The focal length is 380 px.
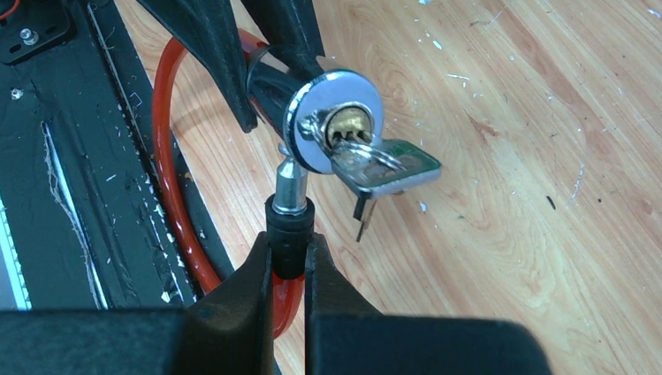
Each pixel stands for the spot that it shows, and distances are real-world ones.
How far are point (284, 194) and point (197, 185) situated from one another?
0.620ft

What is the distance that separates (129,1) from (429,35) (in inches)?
10.24

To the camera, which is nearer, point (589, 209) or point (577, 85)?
point (589, 209)

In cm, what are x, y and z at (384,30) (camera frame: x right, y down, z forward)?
(4.2, -12.2, 29.9)

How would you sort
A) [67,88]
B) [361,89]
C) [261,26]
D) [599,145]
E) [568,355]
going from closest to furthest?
[361,89] → [261,26] → [568,355] → [599,145] → [67,88]

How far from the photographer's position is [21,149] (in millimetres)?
297

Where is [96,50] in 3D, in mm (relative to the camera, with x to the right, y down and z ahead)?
(-203, -119, 318)

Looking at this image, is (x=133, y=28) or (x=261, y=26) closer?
(x=261, y=26)

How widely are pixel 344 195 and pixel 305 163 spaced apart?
0.602ft

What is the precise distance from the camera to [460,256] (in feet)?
0.839

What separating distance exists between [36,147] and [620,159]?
17.18 inches

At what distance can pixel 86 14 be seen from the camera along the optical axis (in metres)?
0.329

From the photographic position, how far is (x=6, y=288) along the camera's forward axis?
0.889ft

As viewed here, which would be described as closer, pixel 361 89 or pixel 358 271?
pixel 361 89

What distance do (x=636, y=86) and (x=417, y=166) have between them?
0.945ft

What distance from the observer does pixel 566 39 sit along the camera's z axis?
28.6 centimetres

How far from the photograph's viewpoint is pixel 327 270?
103 millimetres

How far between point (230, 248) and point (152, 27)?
0.669 feet

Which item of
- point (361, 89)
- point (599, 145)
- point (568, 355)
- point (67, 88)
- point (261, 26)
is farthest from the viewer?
point (67, 88)

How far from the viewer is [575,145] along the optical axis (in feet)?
0.876

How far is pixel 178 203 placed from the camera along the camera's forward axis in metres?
0.280

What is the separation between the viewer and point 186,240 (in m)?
0.273

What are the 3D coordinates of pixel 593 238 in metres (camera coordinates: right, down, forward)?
(0.169, 0.033, 0.252)
